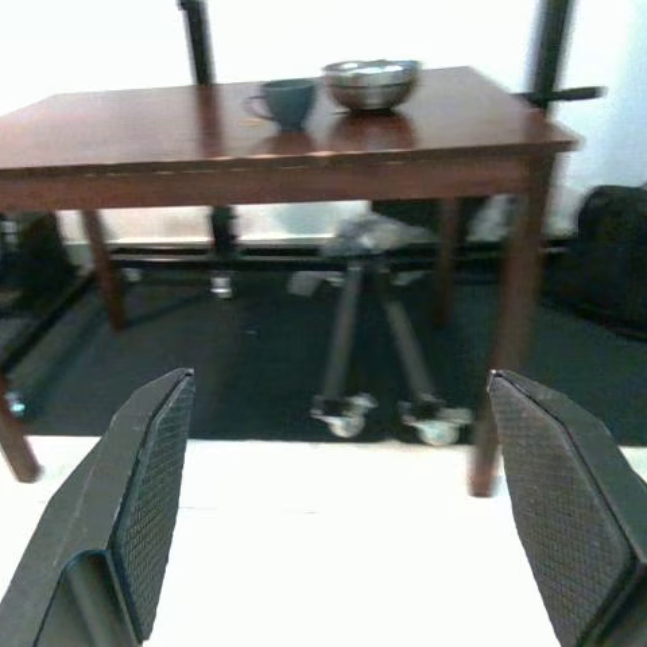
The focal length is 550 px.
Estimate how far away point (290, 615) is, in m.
0.852
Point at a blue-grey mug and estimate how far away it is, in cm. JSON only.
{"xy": [289, 103], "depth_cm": 80.2}
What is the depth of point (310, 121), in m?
0.834
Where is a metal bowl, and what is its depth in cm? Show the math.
Pixel: (371, 81)
Edges: (325, 83), (414, 87)
Span in the image = sqrt((414 - 325)**2 + (87 - 83)**2) = 89 px
True span ~ 13.6 cm
Depth = focal length * true span / span in the image = 550 * 13.6 / 89 = 84.0 cm
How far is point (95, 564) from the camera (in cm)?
6.8
